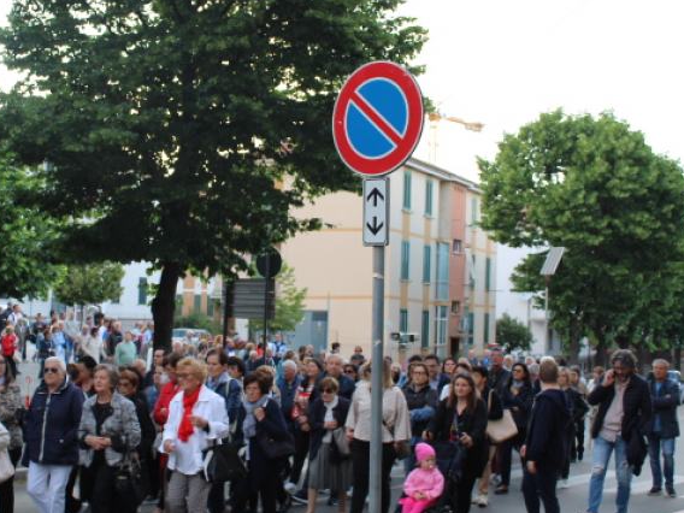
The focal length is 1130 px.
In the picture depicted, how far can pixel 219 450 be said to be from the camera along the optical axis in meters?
10.0

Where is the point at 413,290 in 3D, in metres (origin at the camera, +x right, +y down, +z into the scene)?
(3.45, 1.66, 54.89)

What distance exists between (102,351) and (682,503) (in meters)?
22.4

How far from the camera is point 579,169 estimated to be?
5099 cm

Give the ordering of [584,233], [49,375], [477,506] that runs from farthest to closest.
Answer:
[584,233]
[477,506]
[49,375]

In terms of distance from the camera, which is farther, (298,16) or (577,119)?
(577,119)

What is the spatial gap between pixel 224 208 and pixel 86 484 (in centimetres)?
1152

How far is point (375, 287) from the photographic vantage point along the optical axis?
7270 mm

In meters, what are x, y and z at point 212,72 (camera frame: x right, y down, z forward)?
(-2.42, -3.43, 20.97)

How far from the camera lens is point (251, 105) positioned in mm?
20399

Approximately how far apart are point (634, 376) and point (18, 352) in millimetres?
31329

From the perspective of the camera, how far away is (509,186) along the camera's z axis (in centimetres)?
5194

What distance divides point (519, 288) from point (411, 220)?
600cm

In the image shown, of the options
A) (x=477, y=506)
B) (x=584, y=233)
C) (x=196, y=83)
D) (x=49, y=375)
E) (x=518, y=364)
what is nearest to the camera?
(x=49, y=375)

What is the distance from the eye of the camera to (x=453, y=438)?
11228mm

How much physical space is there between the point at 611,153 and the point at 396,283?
11.2 metres

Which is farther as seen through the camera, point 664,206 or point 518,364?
point 664,206

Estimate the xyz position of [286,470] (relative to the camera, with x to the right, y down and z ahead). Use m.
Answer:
(-0.68, 2.59, 13.67)

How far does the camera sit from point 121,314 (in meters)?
75.9

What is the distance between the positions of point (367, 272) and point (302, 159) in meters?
30.5

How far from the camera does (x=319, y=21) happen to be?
21071 mm

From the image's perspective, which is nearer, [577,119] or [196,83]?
[196,83]

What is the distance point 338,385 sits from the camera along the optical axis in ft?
45.8
